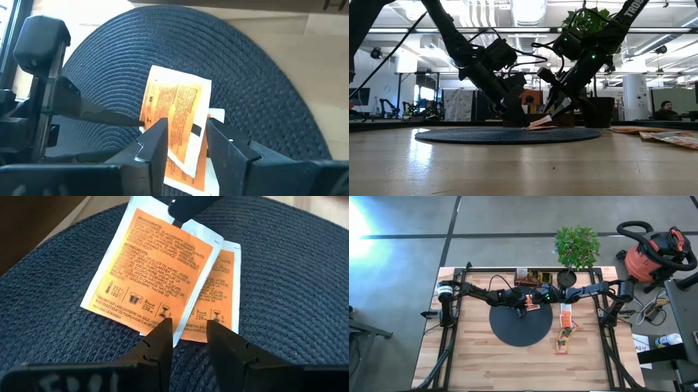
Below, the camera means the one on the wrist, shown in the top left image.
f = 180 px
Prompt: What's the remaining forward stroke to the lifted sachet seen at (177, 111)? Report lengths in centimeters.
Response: ~3.2 centimeters

